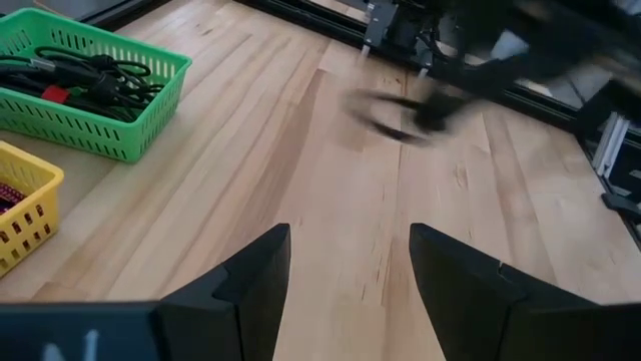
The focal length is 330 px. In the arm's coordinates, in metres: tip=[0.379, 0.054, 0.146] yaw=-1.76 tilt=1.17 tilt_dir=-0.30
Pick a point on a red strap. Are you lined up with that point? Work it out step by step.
Red strap: pixel (56, 94)
Spot straight below the gripper: below the image
Offset right in the image ~ -0.203 m
Offset up in the image ~ 0.164 m
Image right, in the arm's axes = (cos(yaw), sin(yaw)) = (cos(-1.76), sin(-1.76)) = (-0.188, -0.982)
Image up, in the arm's axes = (-sin(yaw), cos(yaw)) = (0.982, -0.188)
Move = offset right * image right + offset up * image up = -0.203 * (-0.188, -0.982) + 0.164 * (0.982, -0.188) = (0.199, 0.169) m
Goal = tip + move = (0.379, 0.054) + (0.199, 0.169) = (0.578, 0.223) m
Distance to move = sqrt(0.199**2 + 0.169**2) = 0.261 m
Lined up (within 0.02 m)? 0.261 >= 0.02, so no
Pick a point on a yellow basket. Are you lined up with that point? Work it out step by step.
Yellow basket: pixel (30, 221)
Spot straight below the gripper: below the image
Offset right in the image ~ -0.165 m
Offset up in the image ~ 0.058 m
Image right, in the arm's axes = (cos(yaw), sin(yaw)) = (cos(-1.76), sin(-1.76)) = (-0.188, -0.982)
Image up, in the arm's axes = (-sin(yaw), cos(yaw)) = (0.982, -0.188)
Move = offset right * image right + offset up * image up = -0.165 * (-0.188, -0.982) + 0.058 * (0.982, -0.188) = (0.088, 0.151) m
Goal = tip + move = (0.379, 0.054) + (0.088, 0.151) = (0.467, 0.205) m
Distance to move = sqrt(0.088**2 + 0.151**2) = 0.175 m
Lined up (within 0.02 m)? 0.175 >= 0.02, so no
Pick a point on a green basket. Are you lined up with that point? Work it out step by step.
Green basket: pixel (116, 139)
Spot straight below the gripper: below the image
Offset right in the image ~ -0.151 m
Offset up in the image ~ 0.140 m
Image right, in the arm's axes = (cos(yaw), sin(yaw)) = (cos(-1.76), sin(-1.76)) = (-0.188, -0.982)
Image up, in the arm's axes = (-sin(yaw), cos(yaw)) = (0.982, -0.188)
Move = offset right * image right + offset up * image up = -0.151 * (-0.188, -0.982) + 0.140 * (0.982, -0.188) = (0.166, 0.122) m
Goal = tip + move = (0.379, 0.054) + (0.166, 0.122) = (0.545, 0.176) m
Distance to move = sqrt(0.166**2 + 0.122**2) = 0.206 m
Lined up (within 0.02 m)? 0.206 >= 0.02, so no
